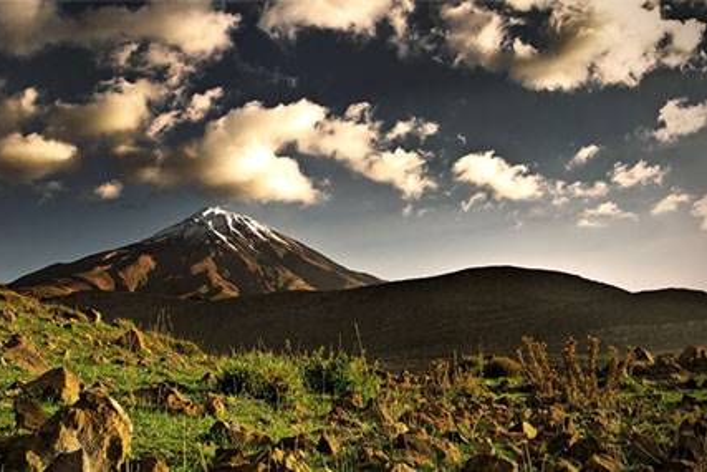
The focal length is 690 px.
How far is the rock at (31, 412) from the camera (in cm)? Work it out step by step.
Edges: (15, 415), (48, 415)
Actual size ≈ 22.3 cm
Size in the image = 48 - 15 = 33 px
Distance = focal length · actual size / size in the image = 690 · 22.3 / 33 = 466.3 cm
